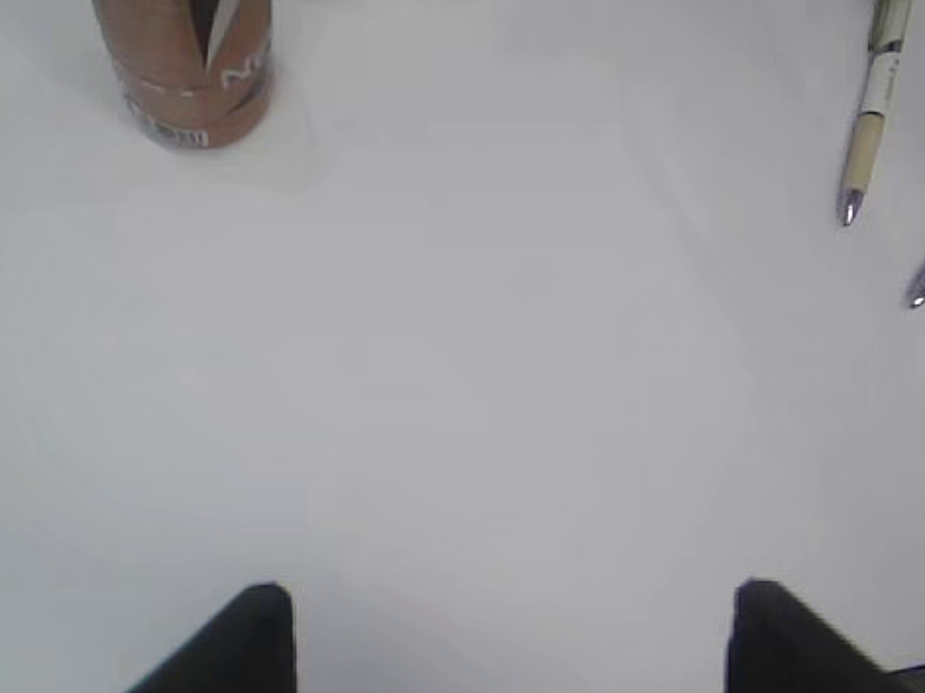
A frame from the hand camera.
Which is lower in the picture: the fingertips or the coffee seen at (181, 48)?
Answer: The fingertips.
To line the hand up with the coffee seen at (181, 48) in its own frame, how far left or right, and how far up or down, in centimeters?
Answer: Left by 10.3 cm; up by 6.6 cm.
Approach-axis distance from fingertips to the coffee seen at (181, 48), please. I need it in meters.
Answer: Approximately 0.224 m.
